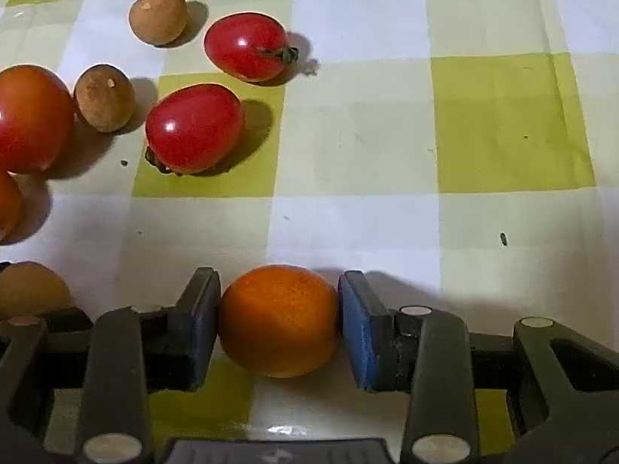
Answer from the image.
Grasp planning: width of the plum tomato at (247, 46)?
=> ~0.029 metres
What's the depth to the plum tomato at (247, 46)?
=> ~0.204 metres
